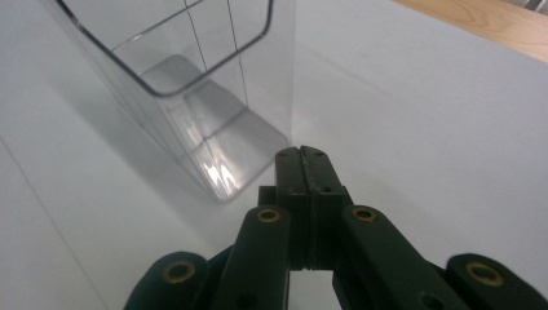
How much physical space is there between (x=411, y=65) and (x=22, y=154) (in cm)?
27.3

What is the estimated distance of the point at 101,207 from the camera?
0.519ft

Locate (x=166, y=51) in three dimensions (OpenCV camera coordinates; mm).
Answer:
(-86, -83, 225)

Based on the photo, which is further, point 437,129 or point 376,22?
point 376,22

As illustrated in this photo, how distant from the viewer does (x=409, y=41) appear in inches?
8.59

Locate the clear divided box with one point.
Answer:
(194,102)

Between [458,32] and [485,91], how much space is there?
0.062 m

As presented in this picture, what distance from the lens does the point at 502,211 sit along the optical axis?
0.145 meters

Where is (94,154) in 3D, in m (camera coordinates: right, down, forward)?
(-0.113, 0.000, 0.177)

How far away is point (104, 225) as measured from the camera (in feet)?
0.500

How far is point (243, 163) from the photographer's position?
0.165 meters

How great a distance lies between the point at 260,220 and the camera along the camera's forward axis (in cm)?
7.0

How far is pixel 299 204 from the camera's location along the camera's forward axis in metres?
0.078

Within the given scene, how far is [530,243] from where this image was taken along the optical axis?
0.136 metres

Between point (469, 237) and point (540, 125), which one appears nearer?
point (469, 237)

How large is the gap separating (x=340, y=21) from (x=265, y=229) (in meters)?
0.222

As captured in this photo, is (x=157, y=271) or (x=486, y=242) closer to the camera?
(x=157, y=271)

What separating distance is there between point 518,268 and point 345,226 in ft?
0.400
